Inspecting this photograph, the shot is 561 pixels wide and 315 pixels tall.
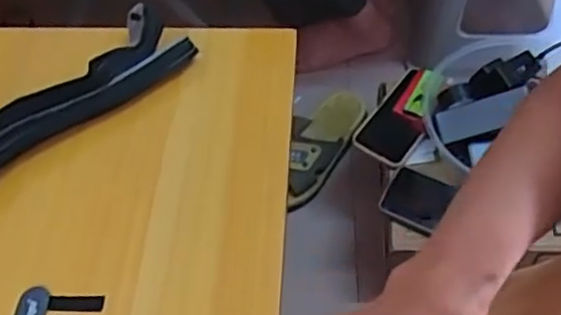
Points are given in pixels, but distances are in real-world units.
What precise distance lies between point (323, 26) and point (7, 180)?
72.5 cm

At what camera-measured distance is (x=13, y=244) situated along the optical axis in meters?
0.48

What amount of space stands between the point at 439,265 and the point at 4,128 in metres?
0.34

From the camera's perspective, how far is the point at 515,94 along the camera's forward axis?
2.590ft

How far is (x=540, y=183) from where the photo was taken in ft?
1.03

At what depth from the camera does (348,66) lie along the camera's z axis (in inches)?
46.57

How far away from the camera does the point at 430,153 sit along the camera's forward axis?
2.823 feet

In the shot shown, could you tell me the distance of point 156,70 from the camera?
0.52 metres

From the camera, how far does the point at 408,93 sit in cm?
86.7

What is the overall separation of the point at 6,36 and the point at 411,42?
0.89m

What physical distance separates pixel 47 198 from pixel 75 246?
4.1cm

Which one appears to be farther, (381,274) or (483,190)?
(381,274)

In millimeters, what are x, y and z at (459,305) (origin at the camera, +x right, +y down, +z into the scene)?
(73, 59, 259)

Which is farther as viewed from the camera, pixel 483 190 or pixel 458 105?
pixel 458 105

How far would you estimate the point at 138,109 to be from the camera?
518 mm

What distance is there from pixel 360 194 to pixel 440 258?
739 millimetres

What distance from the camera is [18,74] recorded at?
0.56 metres

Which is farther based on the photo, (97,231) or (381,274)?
(381,274)

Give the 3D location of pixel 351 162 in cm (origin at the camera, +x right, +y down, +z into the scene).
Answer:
(11.6, 0.6, 102.3)

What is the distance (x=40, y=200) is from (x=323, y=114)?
0.62 meters

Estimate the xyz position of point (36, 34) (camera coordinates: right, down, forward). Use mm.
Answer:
(-214, -110, 572)

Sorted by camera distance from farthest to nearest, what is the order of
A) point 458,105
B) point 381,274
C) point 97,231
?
1. point 381,274
2. point 458,105
3. point 97,231

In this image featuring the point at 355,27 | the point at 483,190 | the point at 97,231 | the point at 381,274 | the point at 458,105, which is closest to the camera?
the point at 483,190
